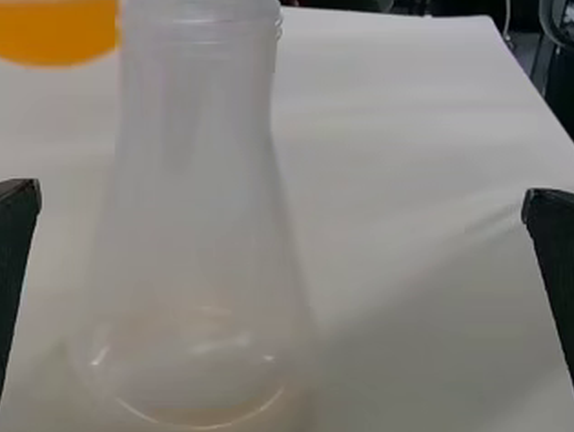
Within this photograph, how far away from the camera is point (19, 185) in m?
0.093

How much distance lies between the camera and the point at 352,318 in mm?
288

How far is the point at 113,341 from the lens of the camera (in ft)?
0.866

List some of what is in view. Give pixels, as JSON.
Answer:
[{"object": "orange liquid", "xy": [35, 26]}, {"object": "clear flask-shaped bottle", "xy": [190, 270]}]

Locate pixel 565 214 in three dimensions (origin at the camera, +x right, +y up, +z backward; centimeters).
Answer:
(3.5, 0.0, -9.4)

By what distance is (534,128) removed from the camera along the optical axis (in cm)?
49.4

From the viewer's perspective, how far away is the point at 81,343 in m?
0.262

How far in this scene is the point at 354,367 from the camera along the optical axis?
0.865ft

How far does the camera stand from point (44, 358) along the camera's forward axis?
0.835ft

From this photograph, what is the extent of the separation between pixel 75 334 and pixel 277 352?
0.075 meters

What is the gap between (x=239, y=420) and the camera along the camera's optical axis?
0.782ft

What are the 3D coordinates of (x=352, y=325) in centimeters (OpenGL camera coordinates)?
(2.5, -4.2, -28.4)
